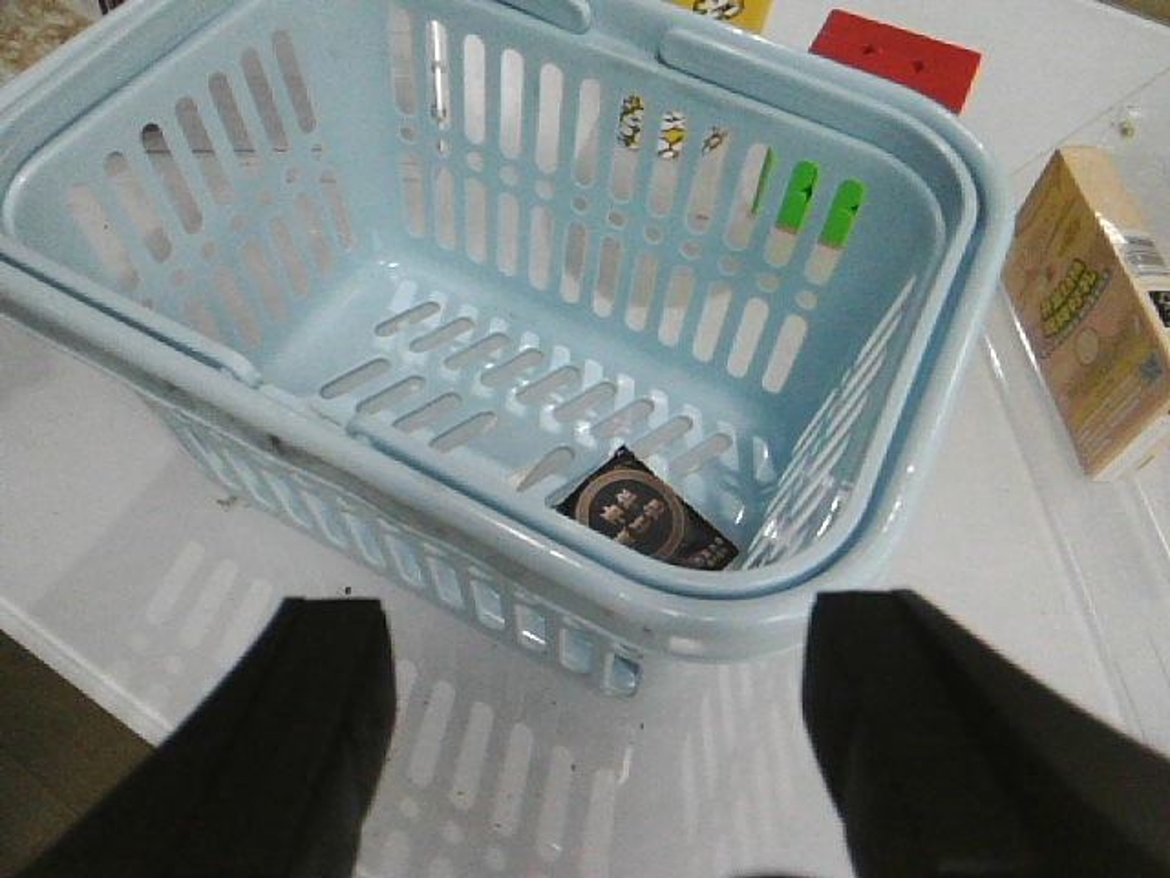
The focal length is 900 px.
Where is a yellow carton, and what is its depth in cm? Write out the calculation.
Pixel: (1097, 311)
Edges: (1043, 173), (1156, 445)
Size in the image = sqrt((1156 - 1043)^2 + (445 - 173)^2) = 295 px
Actual size ≈ 15.7 cm
Depth = focal length * actual size / size in the image = 900 * 15.7 / 295 = 47.9 cm
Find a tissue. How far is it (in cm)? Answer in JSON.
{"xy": [642, 516], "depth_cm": 39.9}
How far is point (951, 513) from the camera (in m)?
0.45
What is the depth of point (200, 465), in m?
0.41
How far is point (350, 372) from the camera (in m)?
0.47
